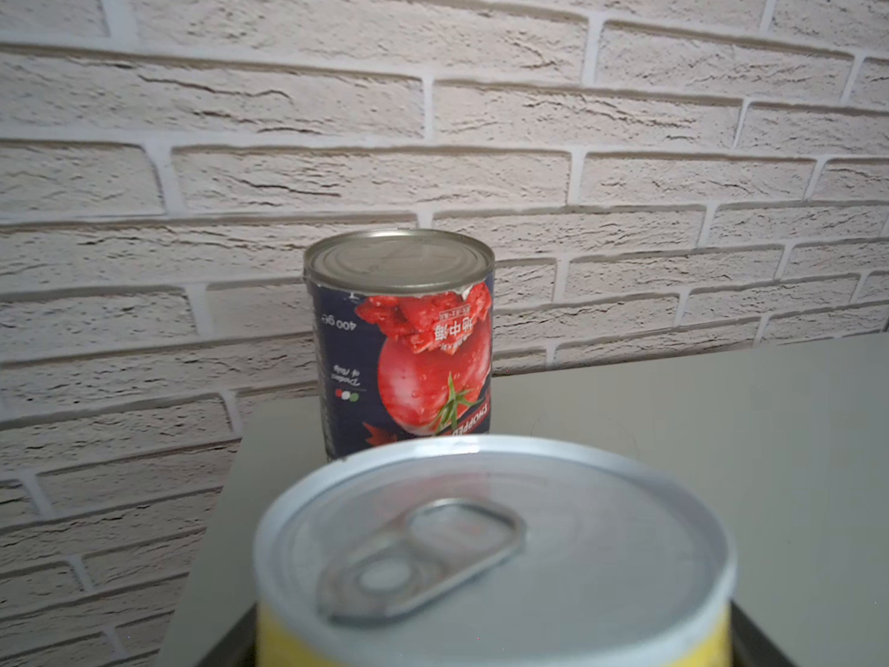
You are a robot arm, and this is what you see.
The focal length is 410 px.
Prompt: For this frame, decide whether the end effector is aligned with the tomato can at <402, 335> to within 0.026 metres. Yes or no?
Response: No.

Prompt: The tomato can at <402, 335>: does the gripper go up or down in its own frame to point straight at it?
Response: Up.

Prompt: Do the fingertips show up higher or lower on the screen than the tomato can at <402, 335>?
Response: Lower.

